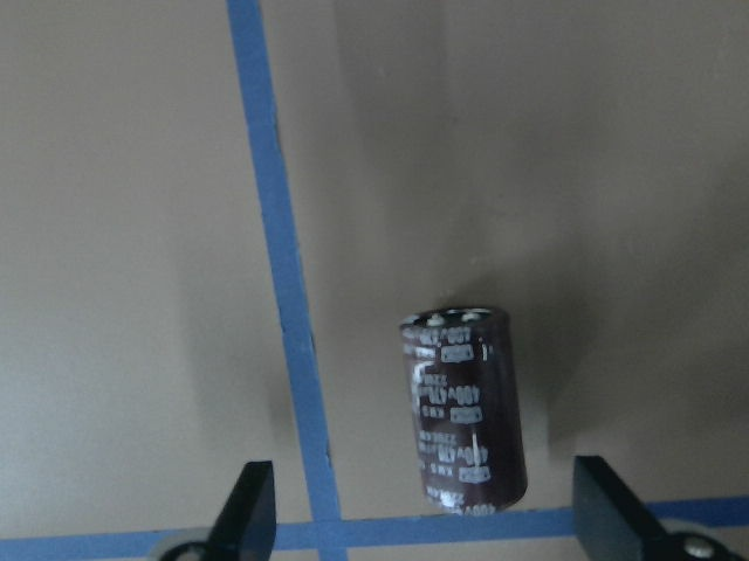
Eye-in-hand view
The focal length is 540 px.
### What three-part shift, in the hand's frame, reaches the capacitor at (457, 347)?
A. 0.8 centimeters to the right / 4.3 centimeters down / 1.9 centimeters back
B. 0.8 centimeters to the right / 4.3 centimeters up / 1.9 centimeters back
B

